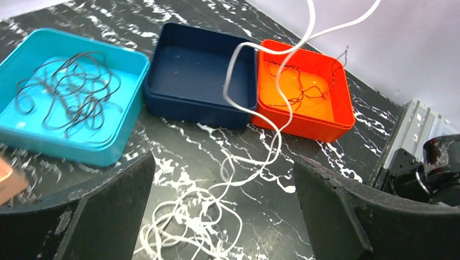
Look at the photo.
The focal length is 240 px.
fingertip closer (the light blue tray @ x=93, y=147 or the shallow orange plastic tray @ x=323, y=120): The light blue tray
the dark navy plastic tray @ x=193, y=51 L-R distance from jaws: 7 cm to the left
fingertips to the dark navy plastic tray @ x=193, y=51 along approach axis: 37 cm
